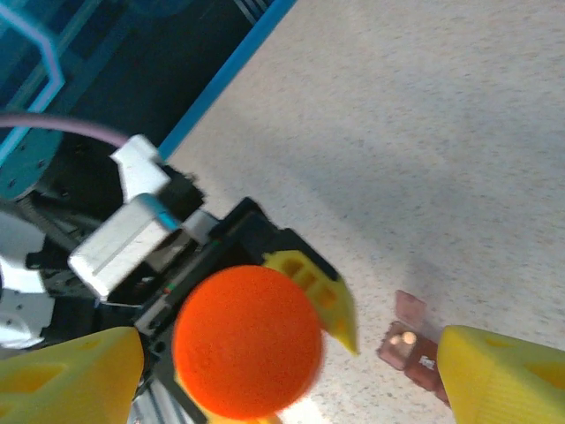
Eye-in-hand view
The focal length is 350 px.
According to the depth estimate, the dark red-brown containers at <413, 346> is 12 in from the camera.
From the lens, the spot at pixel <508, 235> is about 13 in away.
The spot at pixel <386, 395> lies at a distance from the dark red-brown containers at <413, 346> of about 2 in.
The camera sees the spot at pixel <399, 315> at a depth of 13 in.
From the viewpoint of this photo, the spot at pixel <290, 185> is 19 in away.
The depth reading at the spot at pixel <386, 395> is 13 in.
